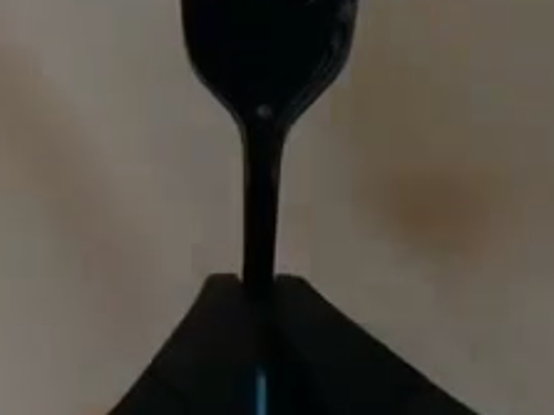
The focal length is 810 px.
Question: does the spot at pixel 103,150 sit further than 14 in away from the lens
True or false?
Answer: false

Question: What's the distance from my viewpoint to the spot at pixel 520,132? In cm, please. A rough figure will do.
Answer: The spot at pixel 520,132 sits about 15 cm away.

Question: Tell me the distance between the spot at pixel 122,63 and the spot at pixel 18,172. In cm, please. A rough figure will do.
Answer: My estimate is 3 cm.

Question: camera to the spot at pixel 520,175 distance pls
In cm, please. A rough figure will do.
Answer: It's about 15 cm away.

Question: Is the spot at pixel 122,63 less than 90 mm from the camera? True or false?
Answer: false

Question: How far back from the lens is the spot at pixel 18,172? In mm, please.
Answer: Somewhere near 161 mm.

